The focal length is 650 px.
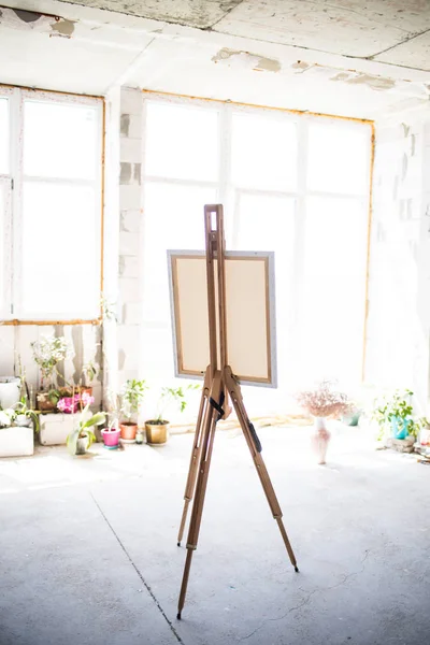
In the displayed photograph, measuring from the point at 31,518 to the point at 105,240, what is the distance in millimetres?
2910

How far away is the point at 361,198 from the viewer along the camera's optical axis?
690 cm

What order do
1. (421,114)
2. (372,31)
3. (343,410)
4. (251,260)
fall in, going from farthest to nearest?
(421,114) > (343,410) > (372,31) > (251,260)

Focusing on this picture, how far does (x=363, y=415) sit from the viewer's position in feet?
21.5

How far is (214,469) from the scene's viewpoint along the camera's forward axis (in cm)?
500

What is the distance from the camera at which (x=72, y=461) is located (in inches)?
203

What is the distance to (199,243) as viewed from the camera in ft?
21.2

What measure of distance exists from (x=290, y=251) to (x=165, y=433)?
2.33m

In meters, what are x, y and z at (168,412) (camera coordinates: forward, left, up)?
(6.32, 0.45, -0.87)

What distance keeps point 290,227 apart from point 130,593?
4449mm

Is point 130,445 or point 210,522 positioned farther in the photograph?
point 130,445

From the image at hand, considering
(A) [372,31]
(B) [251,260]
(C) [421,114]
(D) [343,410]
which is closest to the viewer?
(B) [251,260]

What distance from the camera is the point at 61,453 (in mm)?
5414

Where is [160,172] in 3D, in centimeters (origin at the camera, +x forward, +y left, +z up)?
(614, 51, 141)

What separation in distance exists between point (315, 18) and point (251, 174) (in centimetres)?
303

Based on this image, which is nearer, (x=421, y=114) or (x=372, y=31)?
(x=372, y=31)

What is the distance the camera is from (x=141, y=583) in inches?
124

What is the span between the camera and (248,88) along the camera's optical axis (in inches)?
227

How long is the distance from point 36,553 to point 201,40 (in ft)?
10.0

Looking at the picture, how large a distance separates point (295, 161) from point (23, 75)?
273cm

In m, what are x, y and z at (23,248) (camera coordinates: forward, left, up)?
(5.87, 1.72, 0.66)

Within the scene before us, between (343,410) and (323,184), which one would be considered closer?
(343,410)

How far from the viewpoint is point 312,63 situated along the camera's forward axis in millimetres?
4727
